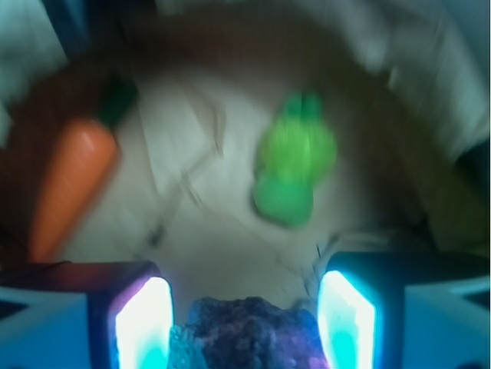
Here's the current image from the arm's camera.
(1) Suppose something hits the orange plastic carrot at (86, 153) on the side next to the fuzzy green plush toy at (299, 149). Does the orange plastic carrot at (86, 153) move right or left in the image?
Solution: Left
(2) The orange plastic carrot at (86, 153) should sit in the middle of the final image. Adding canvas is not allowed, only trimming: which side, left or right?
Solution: Right
